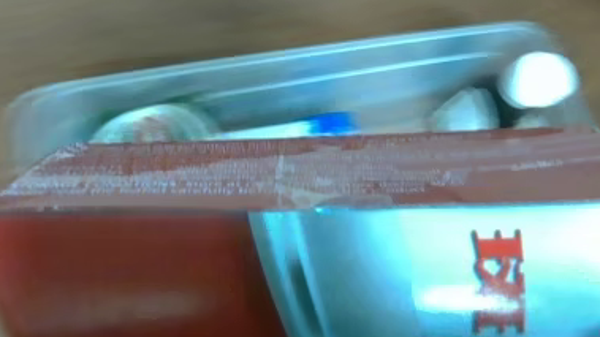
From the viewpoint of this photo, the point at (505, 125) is 0.34 meters away.
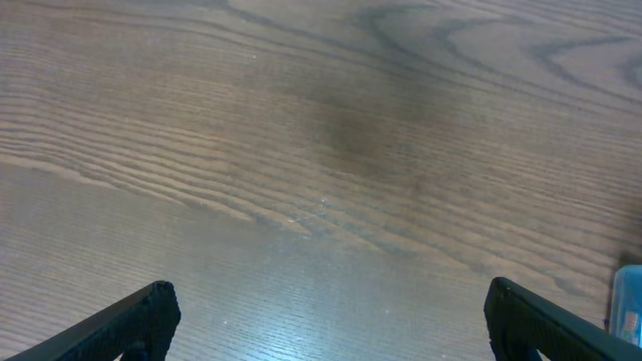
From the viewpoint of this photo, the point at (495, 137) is 0.34 meters away.
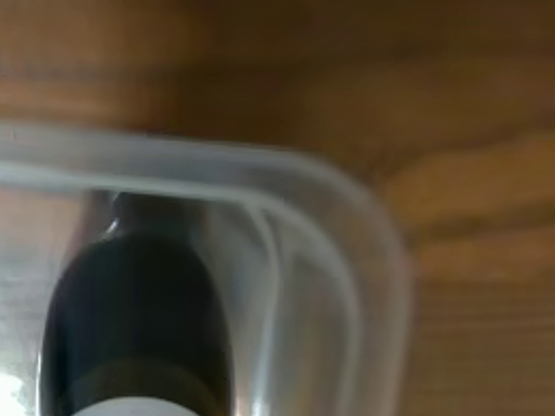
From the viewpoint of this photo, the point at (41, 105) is 0.17 meters away.
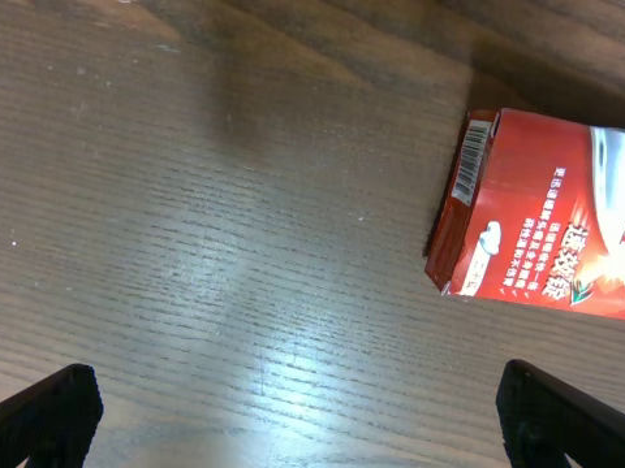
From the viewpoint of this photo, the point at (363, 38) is 0.17 meters away.
